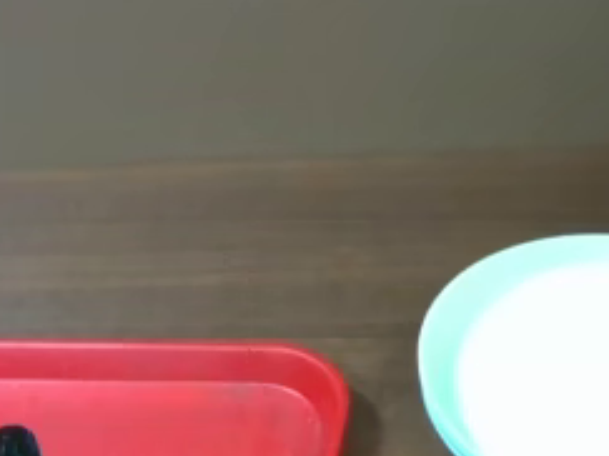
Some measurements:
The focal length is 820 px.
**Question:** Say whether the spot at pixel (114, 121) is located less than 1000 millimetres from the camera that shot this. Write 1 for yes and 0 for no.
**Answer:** 1

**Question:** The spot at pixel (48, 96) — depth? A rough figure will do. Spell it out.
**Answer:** Six hundred forty-two millimetres

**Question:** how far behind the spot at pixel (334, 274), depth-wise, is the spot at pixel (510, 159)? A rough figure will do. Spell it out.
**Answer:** One hundred five millimetres

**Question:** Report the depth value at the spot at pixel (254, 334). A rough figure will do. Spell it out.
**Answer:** Four hundred forty-four millimetres

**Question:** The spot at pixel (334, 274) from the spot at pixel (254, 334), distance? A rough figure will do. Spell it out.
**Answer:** Sixty-seven millimetres

